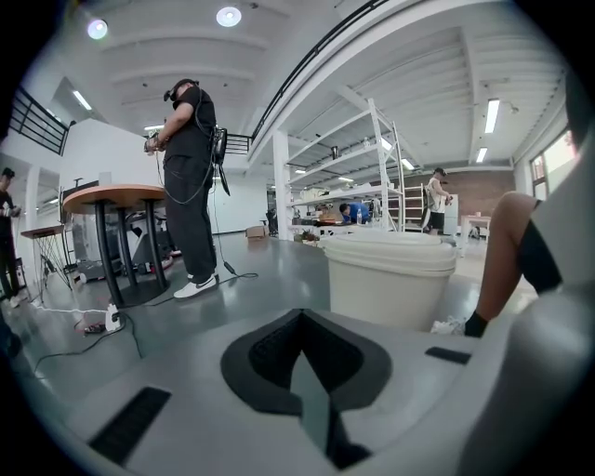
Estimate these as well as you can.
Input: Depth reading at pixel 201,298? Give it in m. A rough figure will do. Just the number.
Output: 0.78
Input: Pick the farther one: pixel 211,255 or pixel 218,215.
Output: pixel 218,215
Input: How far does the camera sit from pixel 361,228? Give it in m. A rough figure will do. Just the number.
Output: 1.59
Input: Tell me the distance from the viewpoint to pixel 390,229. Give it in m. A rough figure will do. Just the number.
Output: 1.38
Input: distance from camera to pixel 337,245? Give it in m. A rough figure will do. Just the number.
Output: 0.30
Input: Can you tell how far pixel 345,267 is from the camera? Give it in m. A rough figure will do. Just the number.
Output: 0.29
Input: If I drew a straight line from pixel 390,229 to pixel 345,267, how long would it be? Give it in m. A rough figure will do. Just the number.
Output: 1.43
